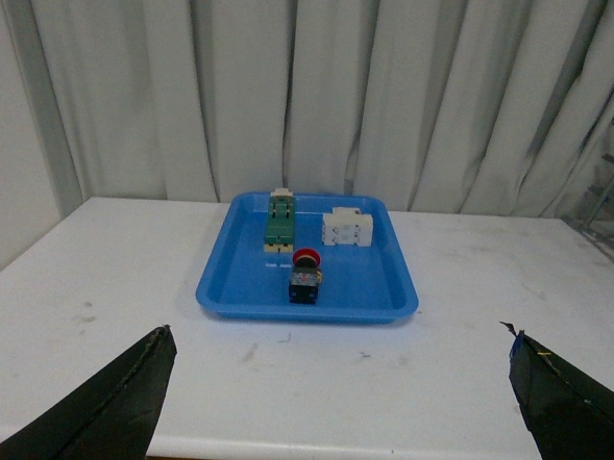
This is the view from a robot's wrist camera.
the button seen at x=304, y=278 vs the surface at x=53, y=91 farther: The surface at x=53, y=91.
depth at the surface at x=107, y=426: 2.8 inches.
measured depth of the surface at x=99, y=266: 22.5 inches.
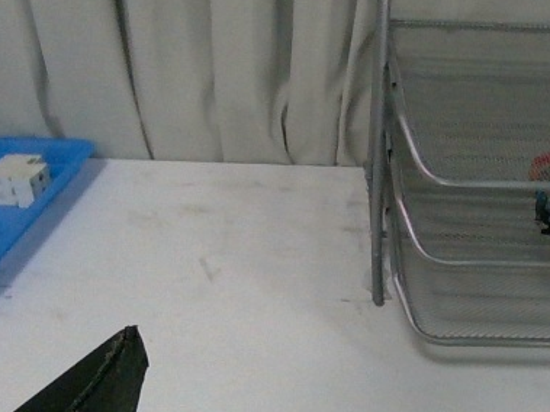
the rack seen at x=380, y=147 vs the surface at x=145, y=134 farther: The surface at x=145, y=134.
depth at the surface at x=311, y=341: 18.4 inches.
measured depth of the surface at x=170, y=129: 29.0 inches.
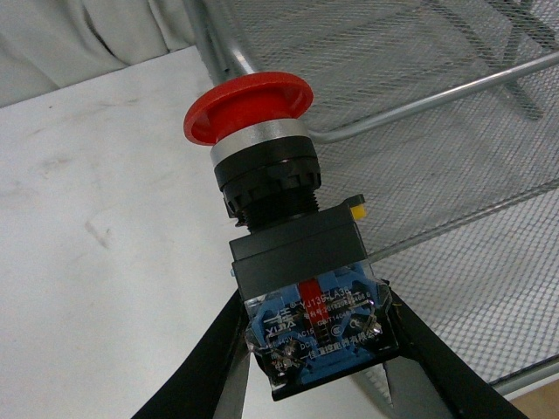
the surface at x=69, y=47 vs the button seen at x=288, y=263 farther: The surface at x=69, y=47.
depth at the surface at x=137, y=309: 11.5 inches.
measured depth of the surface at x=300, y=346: 3.0 inches.
